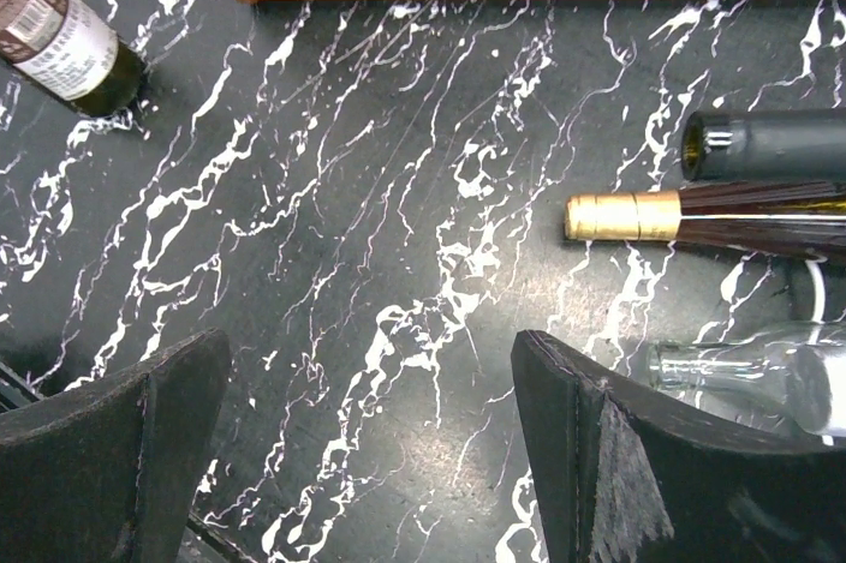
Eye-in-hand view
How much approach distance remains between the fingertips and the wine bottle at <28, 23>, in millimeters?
263 millimeters
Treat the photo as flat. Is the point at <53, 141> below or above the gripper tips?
above
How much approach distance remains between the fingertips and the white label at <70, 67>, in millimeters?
278 millimeters
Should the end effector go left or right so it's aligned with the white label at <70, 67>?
left
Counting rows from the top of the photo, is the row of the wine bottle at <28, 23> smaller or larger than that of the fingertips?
smaller
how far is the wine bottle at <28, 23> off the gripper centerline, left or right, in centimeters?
left by 22.9 centimeters
